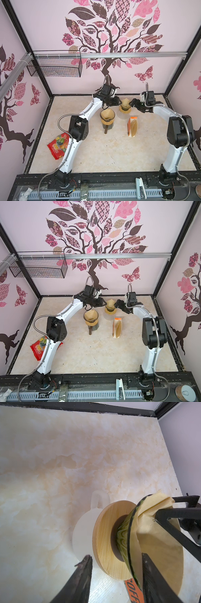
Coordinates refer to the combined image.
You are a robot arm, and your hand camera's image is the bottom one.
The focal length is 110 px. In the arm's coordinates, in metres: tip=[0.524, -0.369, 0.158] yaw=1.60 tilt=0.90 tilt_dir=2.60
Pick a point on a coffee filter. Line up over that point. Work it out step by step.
Coffee filter: at (160, 548)
Going straight down, the gripper lands at: (71, 544)
Gap right in the picture ≈ 0.080 m
Gap up in the picture ≈ 0.002 m
Picture right, in the arm's axes = (cos(yaw), sin(yaw)) = (cos(1.60), sin(1.60)) = (-0.029, 1.000)
Picture up, in the arm's axes = (-sin(yaw), cos(yaw)) = (-1.000, -0.029)
Move = gap right × picture right + gap up × picture up = 0.080 × (-0.029, 1.000) + 0.002 × (-1.000, -0.029) = (-0.004, 0.080) m
Goal = tip + move = (0.524, -0.369) + (-0.004, 0.080) = (0.520, -0.289) m
Distance to move = √((-0.004)² + 0.080²) = 0.080 m
Lined up already (within 0.02 m)? 0.080 ≥ 0.02, so no
